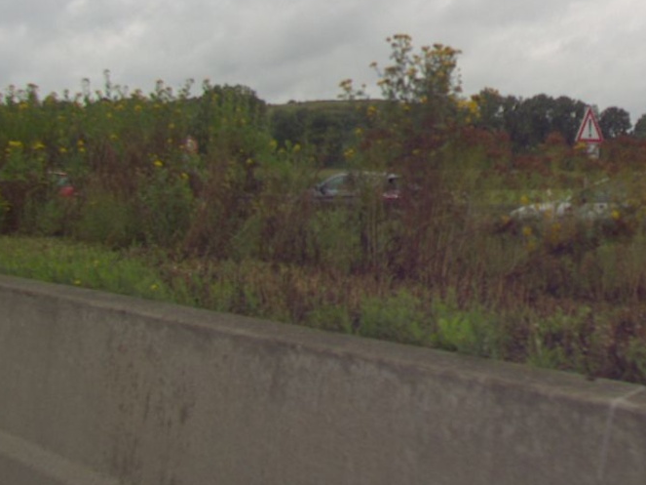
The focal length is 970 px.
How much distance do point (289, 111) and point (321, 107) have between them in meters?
0.28

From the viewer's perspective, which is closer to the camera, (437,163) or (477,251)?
(437,163)

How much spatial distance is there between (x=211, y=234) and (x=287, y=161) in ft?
2.26

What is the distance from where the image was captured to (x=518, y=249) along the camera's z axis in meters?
5.27

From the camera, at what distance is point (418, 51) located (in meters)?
5.05

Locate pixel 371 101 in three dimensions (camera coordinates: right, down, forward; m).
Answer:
(0.26, -0.72, 5.10)

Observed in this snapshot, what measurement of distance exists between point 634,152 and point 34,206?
594 centimetres

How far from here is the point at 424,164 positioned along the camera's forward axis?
517 cm

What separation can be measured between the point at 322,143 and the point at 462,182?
87 centimetres

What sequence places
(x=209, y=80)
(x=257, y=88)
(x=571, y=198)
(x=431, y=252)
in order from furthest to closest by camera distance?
(x=209, y=80) > (x=257, y=88) > (x=431, y=252) > (x=571, y=198)

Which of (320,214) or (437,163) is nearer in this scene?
(437,163)

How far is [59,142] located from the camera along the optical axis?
9809 mm

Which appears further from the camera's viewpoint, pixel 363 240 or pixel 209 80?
pixel 209 80

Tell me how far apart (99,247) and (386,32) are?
10.7 ft

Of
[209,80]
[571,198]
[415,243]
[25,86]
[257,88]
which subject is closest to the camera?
[571,198]

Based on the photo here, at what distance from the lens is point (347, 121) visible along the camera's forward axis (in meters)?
5.81

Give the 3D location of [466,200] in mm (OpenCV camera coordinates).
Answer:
(715, -199, 4812)

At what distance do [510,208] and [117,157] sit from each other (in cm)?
530

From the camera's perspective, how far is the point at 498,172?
4.82 m

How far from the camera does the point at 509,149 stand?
4697 millimetres

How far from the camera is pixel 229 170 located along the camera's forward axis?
7.60 m

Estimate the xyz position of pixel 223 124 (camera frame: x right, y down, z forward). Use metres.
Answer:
(-0.61, -0.74, 6.39)

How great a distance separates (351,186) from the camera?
5899 millimetres
